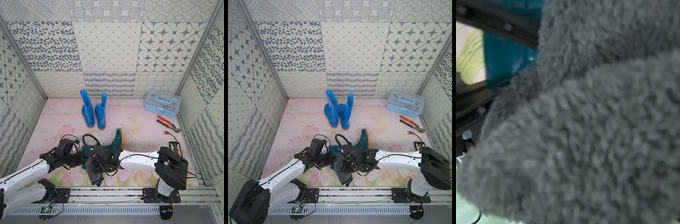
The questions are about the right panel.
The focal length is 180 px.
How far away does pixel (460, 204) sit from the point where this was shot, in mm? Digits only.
363

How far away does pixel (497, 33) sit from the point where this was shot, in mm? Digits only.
76

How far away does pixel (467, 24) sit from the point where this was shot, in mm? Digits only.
73

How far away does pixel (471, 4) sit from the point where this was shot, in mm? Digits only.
70

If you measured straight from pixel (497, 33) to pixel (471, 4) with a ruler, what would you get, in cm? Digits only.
1.1

